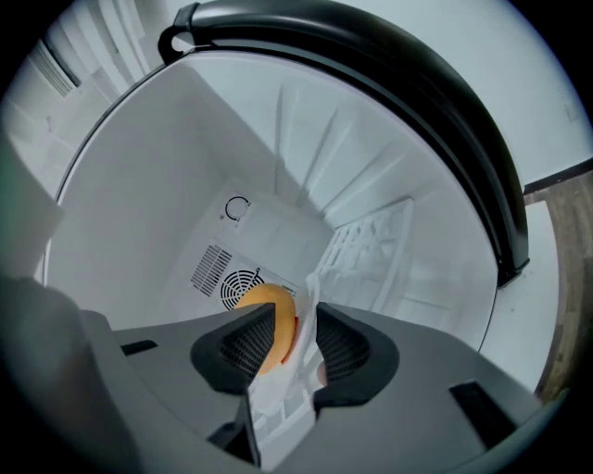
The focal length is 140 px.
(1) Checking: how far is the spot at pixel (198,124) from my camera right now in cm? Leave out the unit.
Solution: 10.8
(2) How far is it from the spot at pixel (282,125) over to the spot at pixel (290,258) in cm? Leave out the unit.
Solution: 19.2
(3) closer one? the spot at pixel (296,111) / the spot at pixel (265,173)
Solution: spot at pixel (296,111)
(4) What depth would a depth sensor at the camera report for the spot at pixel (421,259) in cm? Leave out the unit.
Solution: 16.4
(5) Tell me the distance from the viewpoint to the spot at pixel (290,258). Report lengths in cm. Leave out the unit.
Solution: 23.7
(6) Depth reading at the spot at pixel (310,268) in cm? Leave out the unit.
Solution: 24.0
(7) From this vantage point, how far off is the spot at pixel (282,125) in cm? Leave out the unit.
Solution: 9.7
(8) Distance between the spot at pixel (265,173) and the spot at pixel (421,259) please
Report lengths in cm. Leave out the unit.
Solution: 25.6
